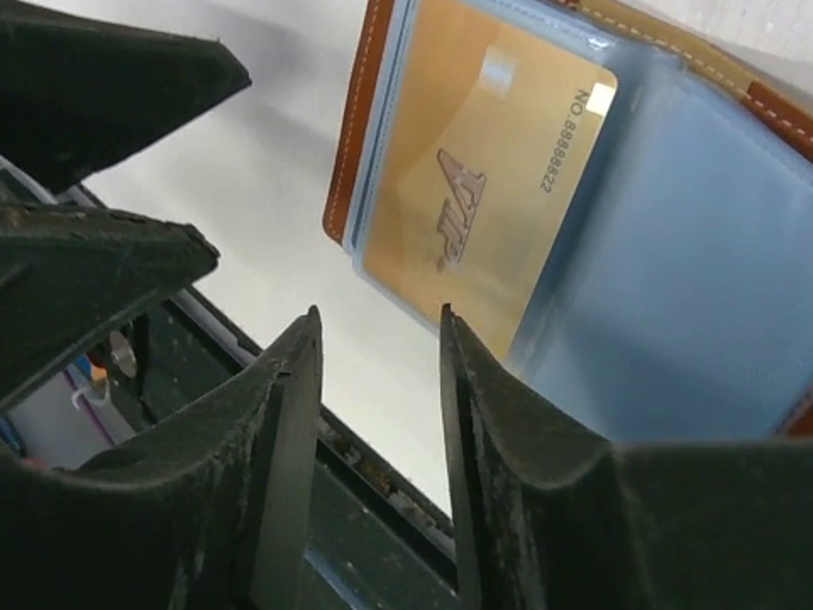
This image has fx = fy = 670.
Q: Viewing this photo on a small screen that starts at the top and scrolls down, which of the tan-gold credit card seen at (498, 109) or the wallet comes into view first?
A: the tan-gold credit card
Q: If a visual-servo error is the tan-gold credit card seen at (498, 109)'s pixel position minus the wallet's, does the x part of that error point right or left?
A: left
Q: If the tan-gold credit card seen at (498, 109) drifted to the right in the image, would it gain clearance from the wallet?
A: no
